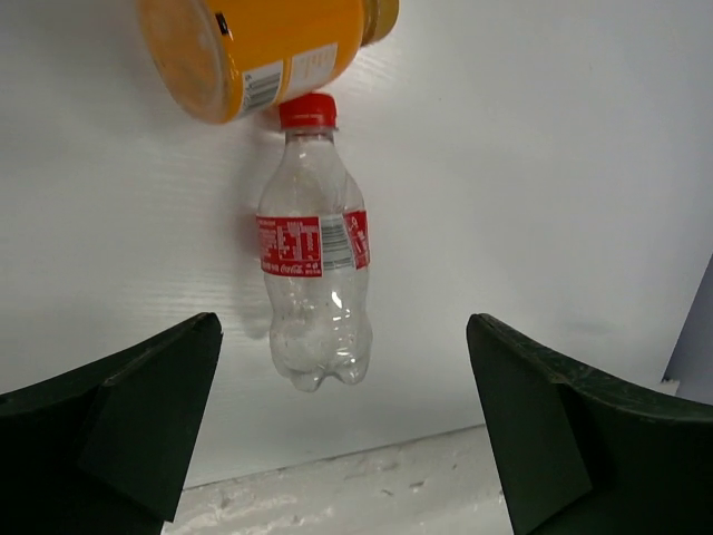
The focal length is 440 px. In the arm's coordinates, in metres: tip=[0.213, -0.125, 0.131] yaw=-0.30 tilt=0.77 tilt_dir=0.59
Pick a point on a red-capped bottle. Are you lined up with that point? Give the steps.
Red-capped bottle: pixel (313, 292)
Where the gripper would land, going straight down: (235, 244)
Offset right in the image: about 0.023 m
Offset up in the image: about -0.017 m
Image right, in the arm's axes = (cos(yaw), sin(yaw)) = (cos(-0.30), sin(-0.30)) = (0.955, -0.296)
Image up, in the arm's axes = (-sin(yaw), cos(yaw)) = (0.296, 0.955)
Move = offset right * image right + offset up * image up = 0.023 * (0.955, -0.296) + (-0.017) * (0.296, 0.955) = (0.017, -0.023) m
New position = tip + move = (0.213, -0.125) + (0.017, -0.023) = (0.230, -0.148) m
Length of the move = sqrt(0.017^2 + (-0.023)^2) = 0.029 m
Lined up (within 0.02 m)? 0.029 >= 0.02, so no
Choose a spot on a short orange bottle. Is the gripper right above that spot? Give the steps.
Short orange bottle: pixel (263, 50)
Where the gripper would land, going straight down: (235, 244)
Offset right in the image: about -0.005 m, ignoring height (the point only appears right of the landing spot because of the viewpoint)
Offset up in the image: about 0.090 m
Image right, in the arm's axes = (cos(yaw), sin(yaw)) = (cos(-0.30), sin(-0.30)) = (0.955, -0.296)
Image up, in the arm's axes = (-sin(yaw), cos(yaw)) = (0.296, 0.955)
Move = offset right * image right + offset up * image up = -0.005 * (0.955, -0.296) + 0.090 * (0.296, 0.955) = (0.022, 0.087) m
New position = tip + move = (0.213, -0.125) + (0.022, 0.087) = (0.235, -0.038) m
Length of the move = sqrt(0.022^2 + 0.087^2) = 0.090 m
Lined up (within 0.02 m)? 0.090 >= 0.02, so no
